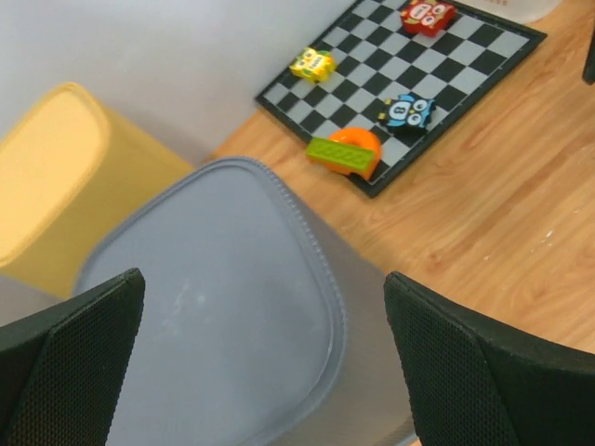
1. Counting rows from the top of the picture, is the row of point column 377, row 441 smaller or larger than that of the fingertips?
Larger
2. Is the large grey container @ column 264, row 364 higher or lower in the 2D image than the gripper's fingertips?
Lower
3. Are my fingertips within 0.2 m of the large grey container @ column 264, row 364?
Yes
